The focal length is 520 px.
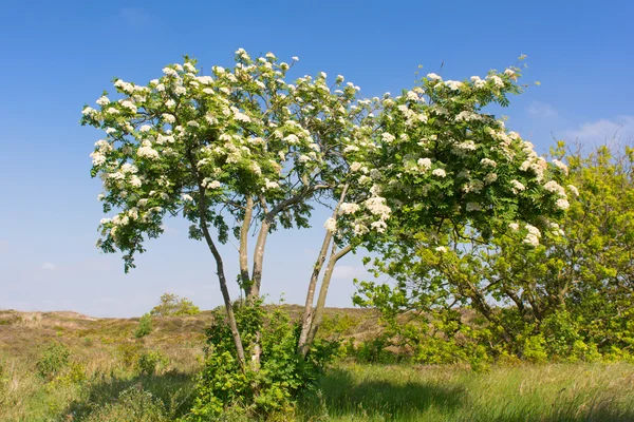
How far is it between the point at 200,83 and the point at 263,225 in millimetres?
4288

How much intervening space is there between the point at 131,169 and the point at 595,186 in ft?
50.6

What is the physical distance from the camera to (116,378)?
17.8 metres

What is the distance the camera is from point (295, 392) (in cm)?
1143

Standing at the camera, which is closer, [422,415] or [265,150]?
[422,415]

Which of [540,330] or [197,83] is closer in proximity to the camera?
[197,83]

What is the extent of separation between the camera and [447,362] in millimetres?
18359

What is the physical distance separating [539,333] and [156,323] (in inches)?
1077

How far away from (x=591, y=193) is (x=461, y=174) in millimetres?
12225

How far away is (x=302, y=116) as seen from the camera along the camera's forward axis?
15406 millimetres

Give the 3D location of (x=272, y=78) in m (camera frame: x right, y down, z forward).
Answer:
(-1.31, -3.88, 15.18)

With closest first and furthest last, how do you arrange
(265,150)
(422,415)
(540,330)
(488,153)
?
(488,153)
(422,415)
(265,150)
(540,330)

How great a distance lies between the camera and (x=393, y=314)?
61.6 ft

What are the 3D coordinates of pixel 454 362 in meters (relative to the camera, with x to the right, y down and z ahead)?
(4.74, 5.21, 17.84)

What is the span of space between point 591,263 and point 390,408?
1145 cm

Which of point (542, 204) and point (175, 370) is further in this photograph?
point (175, 370)

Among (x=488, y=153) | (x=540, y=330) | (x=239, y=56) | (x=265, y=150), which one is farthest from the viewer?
(x=540, y=330)

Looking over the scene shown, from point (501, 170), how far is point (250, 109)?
8.53 meters

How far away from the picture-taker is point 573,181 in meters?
18.3

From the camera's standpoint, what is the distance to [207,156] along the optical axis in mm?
10188

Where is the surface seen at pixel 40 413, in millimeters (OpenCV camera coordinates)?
(-7457, 5461, 14008)

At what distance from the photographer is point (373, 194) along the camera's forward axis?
31.0ft

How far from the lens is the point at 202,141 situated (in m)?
11.0
